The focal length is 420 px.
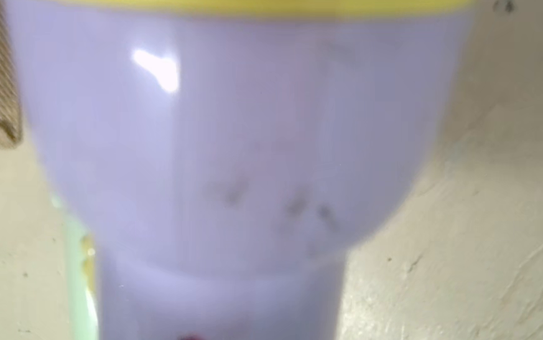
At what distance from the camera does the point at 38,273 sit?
221 mm

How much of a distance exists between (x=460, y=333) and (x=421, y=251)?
0.039 metres

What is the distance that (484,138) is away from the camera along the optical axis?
0.633 feet

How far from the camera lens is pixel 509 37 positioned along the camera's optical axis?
186 millimetres

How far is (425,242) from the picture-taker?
202mm

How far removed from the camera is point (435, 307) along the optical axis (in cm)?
20.7

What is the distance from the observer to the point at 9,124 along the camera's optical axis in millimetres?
204

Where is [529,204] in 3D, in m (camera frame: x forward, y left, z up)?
(0.196, -0.106, -0.013)

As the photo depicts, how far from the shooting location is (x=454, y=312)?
0.207 metres

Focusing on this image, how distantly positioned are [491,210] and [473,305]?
41 millimetres

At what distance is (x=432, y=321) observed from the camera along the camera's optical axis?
0.208 metres

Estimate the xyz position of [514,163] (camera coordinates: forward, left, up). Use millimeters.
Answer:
(194, -100, 3)

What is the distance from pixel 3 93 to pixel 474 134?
22.5cm
